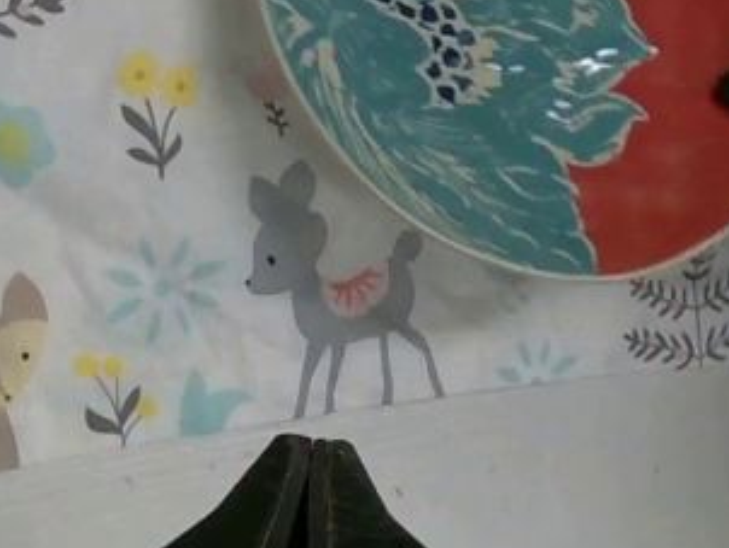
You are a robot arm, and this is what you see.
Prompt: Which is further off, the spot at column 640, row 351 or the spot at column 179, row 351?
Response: The spot at column 640, row 351

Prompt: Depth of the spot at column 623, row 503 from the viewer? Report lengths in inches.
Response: 16.4 inches

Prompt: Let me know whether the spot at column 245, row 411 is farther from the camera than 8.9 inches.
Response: Yes

